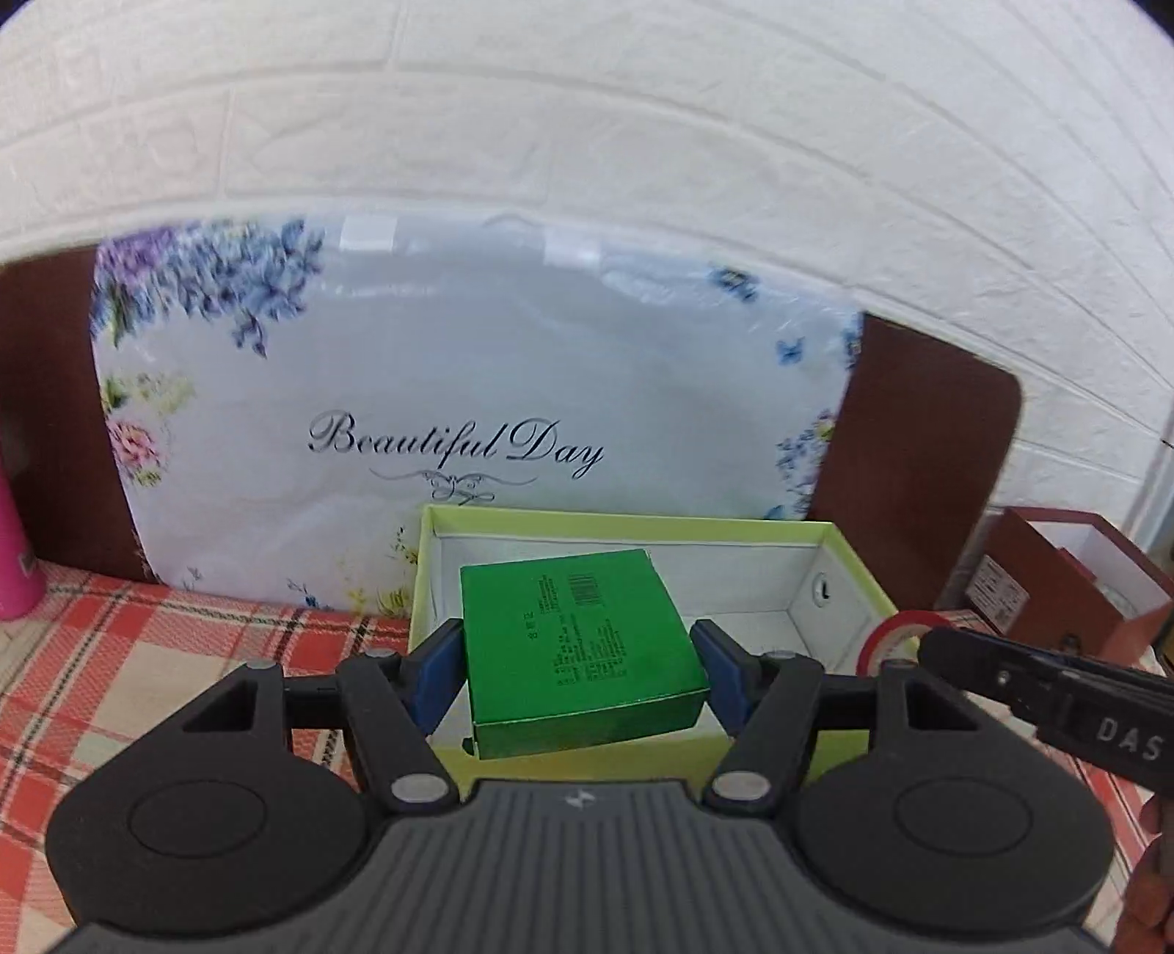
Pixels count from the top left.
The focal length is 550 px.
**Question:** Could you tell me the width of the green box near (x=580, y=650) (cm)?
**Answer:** 5.5 cm.

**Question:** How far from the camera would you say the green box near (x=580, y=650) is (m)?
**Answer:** 0.130 m.

